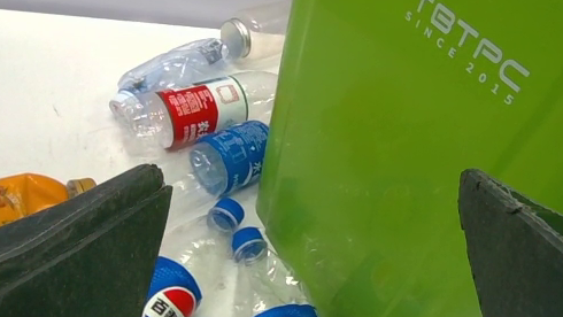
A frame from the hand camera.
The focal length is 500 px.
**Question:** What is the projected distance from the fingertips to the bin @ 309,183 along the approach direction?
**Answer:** 136 mm.

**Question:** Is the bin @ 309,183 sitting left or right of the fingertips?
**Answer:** Left.

